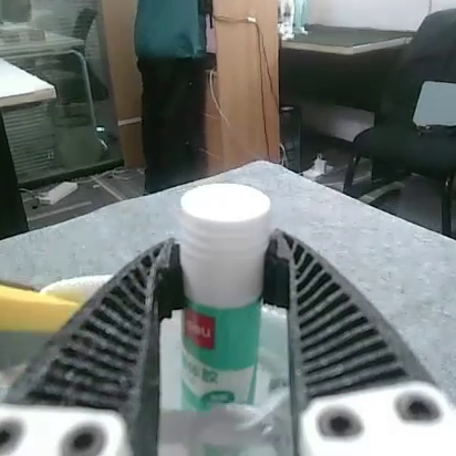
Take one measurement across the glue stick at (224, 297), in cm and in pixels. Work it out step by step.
Actual size ≈ 1.8 cm
Endpoints: (186, 297), (260, 297)
Apparent size = 260 - 186 = 74 px
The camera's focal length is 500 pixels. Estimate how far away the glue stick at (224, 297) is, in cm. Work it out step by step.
Distance = focal length * actual size / apparent size = 500 * 1.8 / 74 = 12.2 cm
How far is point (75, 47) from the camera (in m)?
2.305
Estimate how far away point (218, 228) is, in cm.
11.5
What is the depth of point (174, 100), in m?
1.912
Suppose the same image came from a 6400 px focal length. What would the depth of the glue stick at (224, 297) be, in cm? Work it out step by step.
Distance = focal length * actual size / apparent size = 6400 * 1.8 / 74 = 155.7 cm
